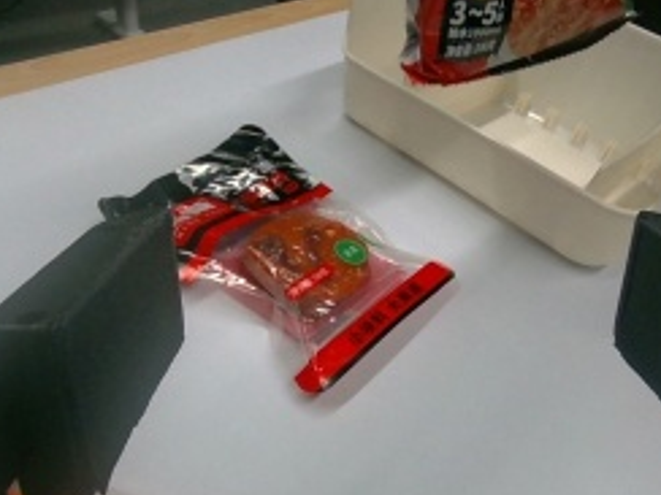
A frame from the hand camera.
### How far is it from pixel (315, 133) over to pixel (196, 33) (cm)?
18.2 cm

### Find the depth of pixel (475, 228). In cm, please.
35.2 cm

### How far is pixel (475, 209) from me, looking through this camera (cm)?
36.5 cm

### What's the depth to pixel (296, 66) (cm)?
47.3 cm

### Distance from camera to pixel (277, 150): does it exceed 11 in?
yes

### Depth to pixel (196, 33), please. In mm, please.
512 mm

